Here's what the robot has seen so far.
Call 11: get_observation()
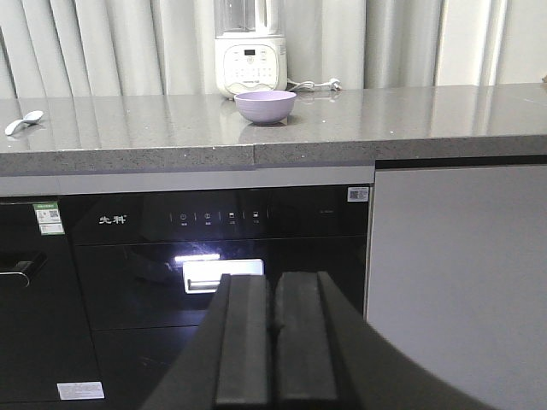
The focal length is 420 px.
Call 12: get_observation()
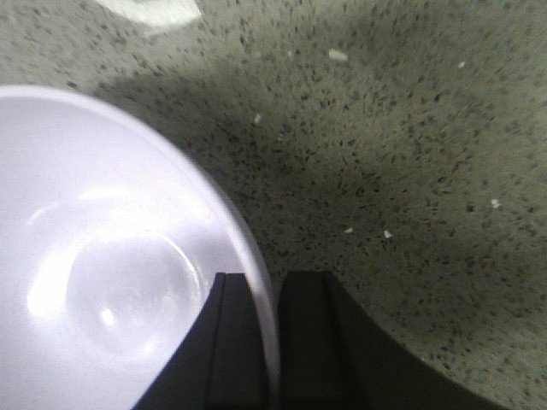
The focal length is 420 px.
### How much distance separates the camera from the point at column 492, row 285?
I'd say 15.3 centimetres.

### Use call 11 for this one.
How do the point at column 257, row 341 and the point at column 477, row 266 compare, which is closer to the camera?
Pretty sure it's the point at column 257, row 341.

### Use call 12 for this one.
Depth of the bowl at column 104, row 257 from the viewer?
16.0 centimetres from the camera.

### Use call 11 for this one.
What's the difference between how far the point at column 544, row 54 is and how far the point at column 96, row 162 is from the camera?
57.7 centimetres more distance.

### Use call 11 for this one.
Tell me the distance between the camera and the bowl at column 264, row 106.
Close to 86.1 centimetres.

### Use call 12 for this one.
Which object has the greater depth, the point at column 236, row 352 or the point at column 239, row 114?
It would be the point at column 239, row 114.

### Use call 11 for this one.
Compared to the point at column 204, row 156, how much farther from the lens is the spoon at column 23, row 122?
Something like 16.7 centimetres.

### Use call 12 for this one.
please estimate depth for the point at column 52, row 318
16.1 centimetres, roughly.

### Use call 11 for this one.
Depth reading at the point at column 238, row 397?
Roughly 6.9 centimetres from the viewpoint.

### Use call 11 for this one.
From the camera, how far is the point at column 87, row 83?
It's 136.2 centimetres away.

